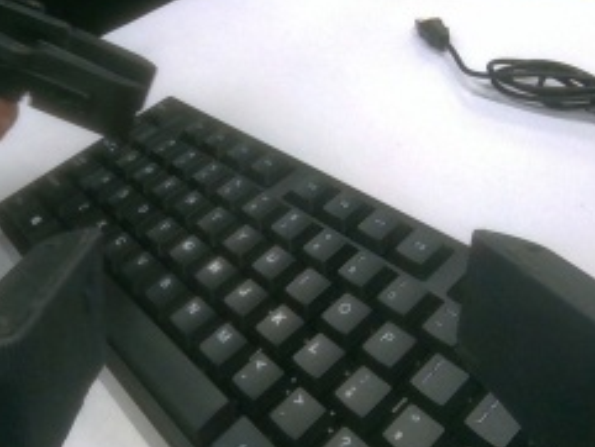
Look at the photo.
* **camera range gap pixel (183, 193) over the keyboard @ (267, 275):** 1.7 inches.
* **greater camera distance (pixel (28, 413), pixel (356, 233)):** Pixel (356, 233).
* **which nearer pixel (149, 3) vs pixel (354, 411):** Pixel (354, 411).
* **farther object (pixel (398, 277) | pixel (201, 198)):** Pixel (201, 198).
